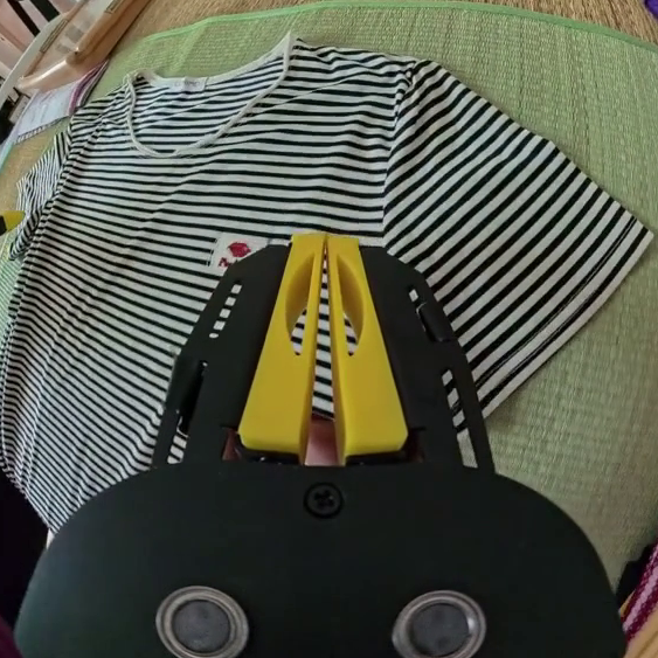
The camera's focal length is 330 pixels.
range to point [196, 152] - 30.1 centimeters
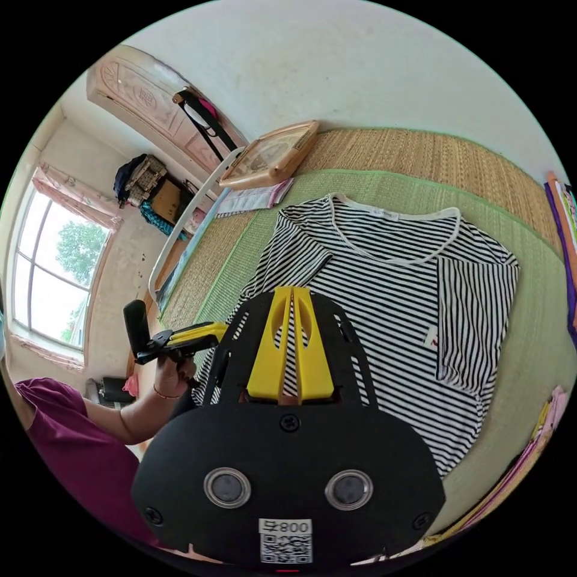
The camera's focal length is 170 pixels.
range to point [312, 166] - 46.9 centimeters
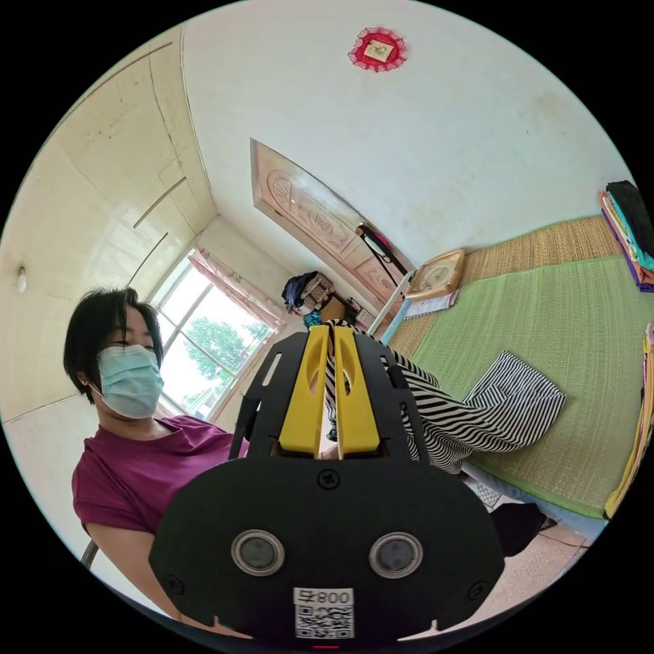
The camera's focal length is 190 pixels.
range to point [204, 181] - 197.6 centimeters
